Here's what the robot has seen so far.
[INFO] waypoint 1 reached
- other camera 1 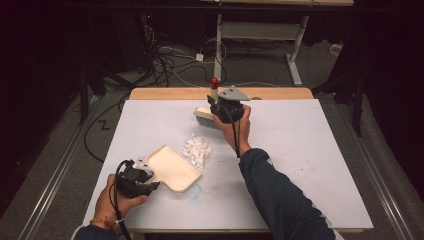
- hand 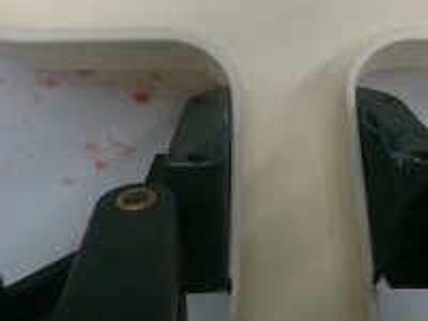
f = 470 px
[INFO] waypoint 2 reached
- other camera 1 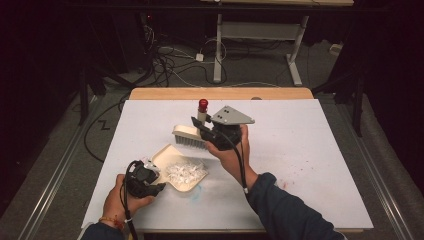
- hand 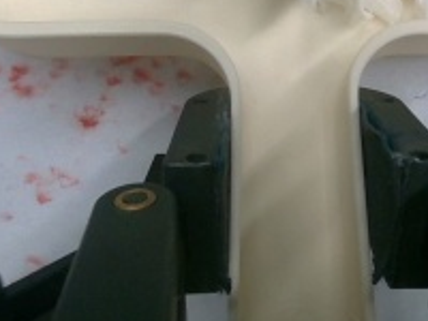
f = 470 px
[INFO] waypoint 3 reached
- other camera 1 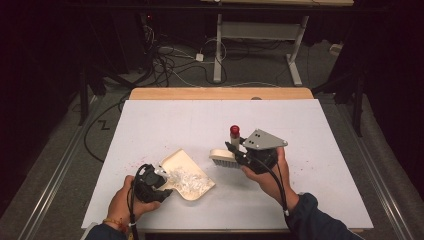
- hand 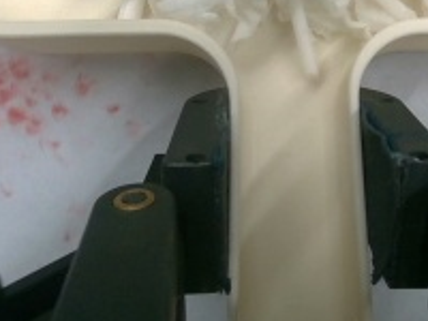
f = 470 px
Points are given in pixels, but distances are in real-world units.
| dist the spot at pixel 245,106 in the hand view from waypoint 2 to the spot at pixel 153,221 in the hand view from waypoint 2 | 0.042 m |
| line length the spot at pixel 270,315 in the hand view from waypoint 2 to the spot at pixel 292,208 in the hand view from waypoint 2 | 0.022 m |
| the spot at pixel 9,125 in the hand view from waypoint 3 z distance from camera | 0.119 m |
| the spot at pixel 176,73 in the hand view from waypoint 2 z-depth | 0.115 m |
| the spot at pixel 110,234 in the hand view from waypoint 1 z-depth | 0.066 m |
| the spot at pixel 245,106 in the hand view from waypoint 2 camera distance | 0.101 m |
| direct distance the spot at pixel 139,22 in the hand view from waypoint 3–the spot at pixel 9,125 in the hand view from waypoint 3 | 0.051 m |
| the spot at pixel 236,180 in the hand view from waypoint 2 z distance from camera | 0.091 m |
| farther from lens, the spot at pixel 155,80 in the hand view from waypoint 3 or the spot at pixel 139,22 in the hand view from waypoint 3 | the spot at pixel 155,80 in the hand view from waypoint 3 |
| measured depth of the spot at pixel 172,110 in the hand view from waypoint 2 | 0.116 m |
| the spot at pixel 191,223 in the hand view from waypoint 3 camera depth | 0.076 m |
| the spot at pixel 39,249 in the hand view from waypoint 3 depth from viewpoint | 0.116 m |
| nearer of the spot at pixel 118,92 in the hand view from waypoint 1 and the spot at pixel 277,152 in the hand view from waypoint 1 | the spot at pixel 277,152 in the hand view from waypoint 1 |
